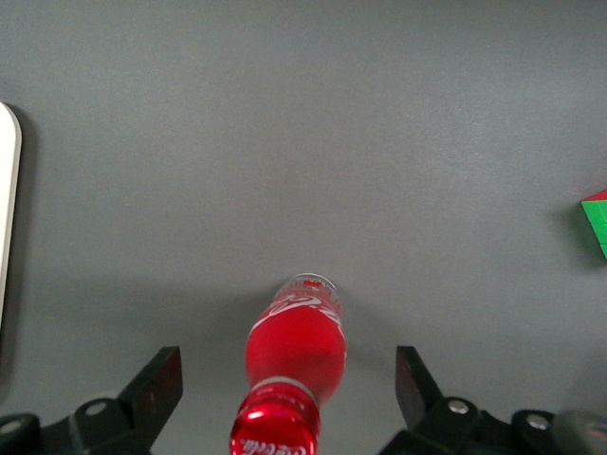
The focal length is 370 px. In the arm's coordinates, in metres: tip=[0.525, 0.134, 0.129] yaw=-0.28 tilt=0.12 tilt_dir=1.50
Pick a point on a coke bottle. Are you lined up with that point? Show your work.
Coke bottle: pixel (296, 343)
Where the gripper would land: (285, 353)
Offset right in the picture ≈ 0.004 m
Offset up in the picture ≈ 0.000 m
Picture right, in the arm's axes = (cos(yaw), sin(yaw)) = (cos(-0.28), sin(-0.28)) = (0.961, -0.276)
Picture up, in the arm's axes = (-sin(yaw), cos(yaw)) = (0.276, 0.961)
Move = offset right · picture right + offset up · picture up = 0.004 · (0.961, -0.276) + 0.000 · (0.276, 0.961) = (0.004, -0.001) m
Target = tip + move = (0.525, 0.134) + (0.004, -0.001) = (0.529, 0.133) m
Length of the move = √(0.004² + (-0.001)²) = 0.004 m
Lined up (within 0.02 m)? 0.004 < 0.02, so yes
